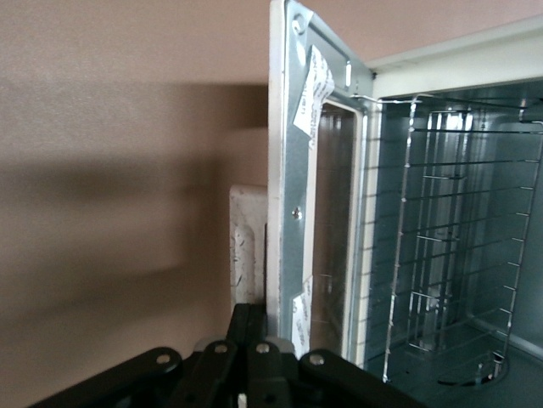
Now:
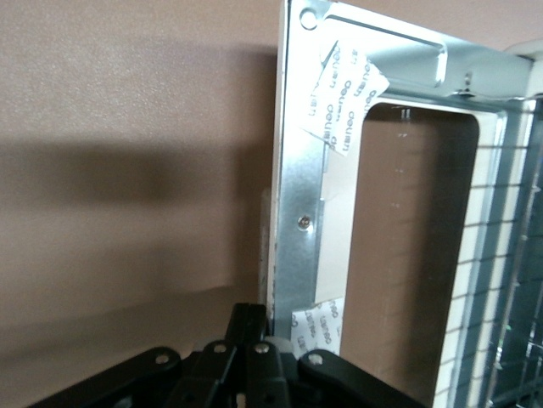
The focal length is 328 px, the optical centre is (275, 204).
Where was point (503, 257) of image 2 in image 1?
[371, 221]
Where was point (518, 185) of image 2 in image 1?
[376, 168]
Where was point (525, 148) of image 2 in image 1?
[379, 139]
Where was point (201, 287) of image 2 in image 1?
[130, 251]
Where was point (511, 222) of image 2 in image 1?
[374, 194]
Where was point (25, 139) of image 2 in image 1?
out of view
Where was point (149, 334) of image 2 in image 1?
[90, 288]
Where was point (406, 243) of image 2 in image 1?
hidden
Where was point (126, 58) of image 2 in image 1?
[59, 79]
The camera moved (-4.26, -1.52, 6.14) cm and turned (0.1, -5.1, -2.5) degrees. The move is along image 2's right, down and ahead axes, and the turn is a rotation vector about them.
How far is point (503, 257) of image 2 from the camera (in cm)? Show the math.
Match in image 1: (371, 221)
Lens distortion: small
With the camera's turn undone = (371, 221) rotated by (-0.1, 5.1, 2.5) degrees = (403, 227)
Parallax in x = 403 - 503 = -100 px
Pixels from centre = 403 - 275 = 128 px
Depth = (focal length * move right - pixels from centre * move ahead) / parallax = (328 * (-4.26) - 128 * 6.14) / (-100) = (-1397.28 - 785.92) / (-100) = -2183.2 / (-100) = 21.8 cm
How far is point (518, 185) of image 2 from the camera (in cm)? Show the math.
Match in image 1: (376, 168)
Lens distortion: small
With the camera's turn undone = (376, 168) rotated by (-0.1, 5.1, 2.5) degrees = (410, 173)
Parallax in x = 410 - 518 = -108 px
Pixels from centre = 410 - 275 = 135 px
Depth = (focal length * move right - pixels from centre * move ahead) / parallax = (328 * (-4.26) - 135 * 6.14) / (-108) = (-1397.28 - 828.9) / (-108) = -2226.18 / (-108) = 20.6 cm
